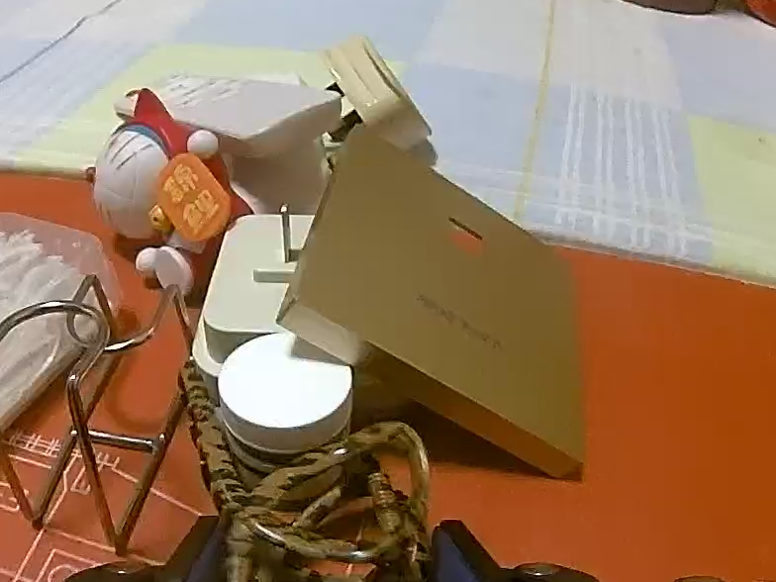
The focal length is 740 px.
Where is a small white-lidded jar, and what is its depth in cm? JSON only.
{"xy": [285, 401], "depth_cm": 15.9}
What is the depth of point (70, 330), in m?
0.207
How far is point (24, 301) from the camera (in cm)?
20.4
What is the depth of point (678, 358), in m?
0.219
